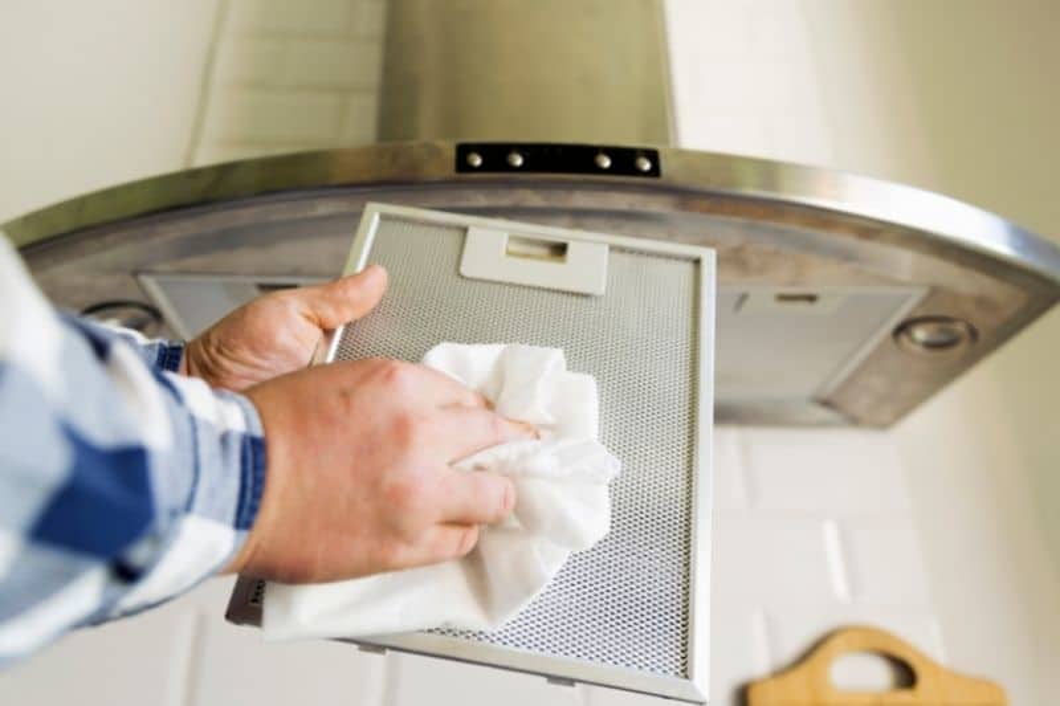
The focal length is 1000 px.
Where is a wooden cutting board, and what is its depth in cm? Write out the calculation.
Pixel: (885, 645)
Endpoints: (753, 682), (1002, 690)
Size in the image = sqrt((1002 - 753)^2 + (690 - 682)^2) = 249 px
Physical size: about 22.1 cm
Distance = focal length * physical size / size in the image = 1000 * 22.1 / 249 = 88.8 cm
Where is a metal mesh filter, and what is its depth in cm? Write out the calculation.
Pixel: (634, 427)
Endpoints: (459, 228), (685, 673)
Size in the image = sqrt((685 - 459)^2 + (673 - 228)^2) = 499 px
Physical size: about 27.4 cm
Distance = focal length * physical size / size in the image = 1000 * 27.4 / 499 = 54.9 cm
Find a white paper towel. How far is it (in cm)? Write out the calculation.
Pixel: (501, 550)
Endpoints: (294, 637), (594, 380)
Size in the image = sqrt((594 - 294)^2 + (637 - 380)^2) = 395 px
Physical size: about 18.9 cm
Distance = focal length * physical size / size in the image = 1000 * 18.9 / 395 = 47.8 cm
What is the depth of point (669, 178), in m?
0.620
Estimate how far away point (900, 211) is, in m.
0.625
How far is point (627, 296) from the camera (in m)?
0.580
